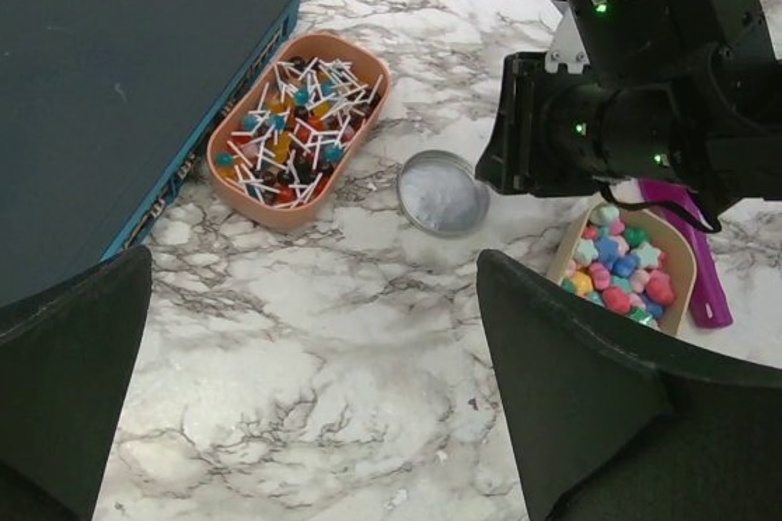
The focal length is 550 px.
**Question:** Are my finger tips less than 200 mm off from the beige tray at pixel 680,266?
**Answer:** no

**Question:** So how far away from us is the tan tray at pixel 325,46 in this picture? Reply in plain English.
**Answer:** The tan tray at pixel 325,46 sits 517 mm from the camera.

